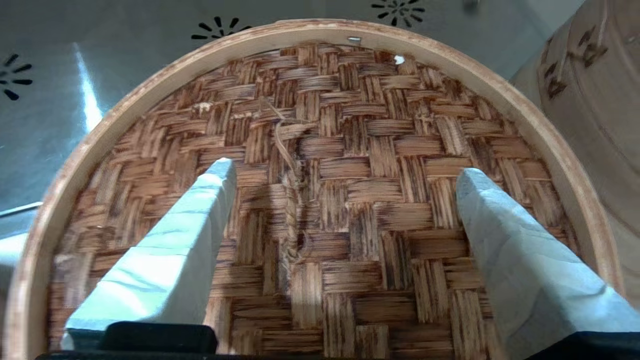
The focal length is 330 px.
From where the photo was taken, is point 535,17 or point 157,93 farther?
point 535,17

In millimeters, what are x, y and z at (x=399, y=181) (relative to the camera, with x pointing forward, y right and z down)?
(162, 39, -1)

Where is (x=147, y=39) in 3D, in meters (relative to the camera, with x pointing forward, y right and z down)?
(0.398, -0.215, -0.179)

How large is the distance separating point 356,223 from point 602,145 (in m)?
0.186

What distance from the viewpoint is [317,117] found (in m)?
0.181

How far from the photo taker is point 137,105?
7.49 inches

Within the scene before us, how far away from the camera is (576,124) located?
0.226m

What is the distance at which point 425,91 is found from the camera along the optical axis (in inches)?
7.44

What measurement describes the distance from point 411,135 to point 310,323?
10.8cm

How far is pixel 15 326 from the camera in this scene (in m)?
0.143

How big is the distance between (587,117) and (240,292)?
247 mm

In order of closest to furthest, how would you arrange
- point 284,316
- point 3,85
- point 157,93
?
point 284,316 → point 157,93 → point 3,85

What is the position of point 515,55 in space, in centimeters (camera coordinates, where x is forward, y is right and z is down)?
(43.3, 26.2, -17.3)

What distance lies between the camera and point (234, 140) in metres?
0.176

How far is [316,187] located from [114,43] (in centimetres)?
38.5

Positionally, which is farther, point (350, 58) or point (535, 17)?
point (535, 17)

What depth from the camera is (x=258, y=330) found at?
0.135m

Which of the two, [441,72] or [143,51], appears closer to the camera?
[441,72]

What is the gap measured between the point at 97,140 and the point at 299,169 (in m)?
0.117

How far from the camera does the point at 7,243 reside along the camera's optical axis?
0.968ft

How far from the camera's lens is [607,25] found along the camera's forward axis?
203 mm

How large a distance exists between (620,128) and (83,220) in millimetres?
318

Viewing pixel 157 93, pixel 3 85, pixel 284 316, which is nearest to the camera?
pixel 284 316
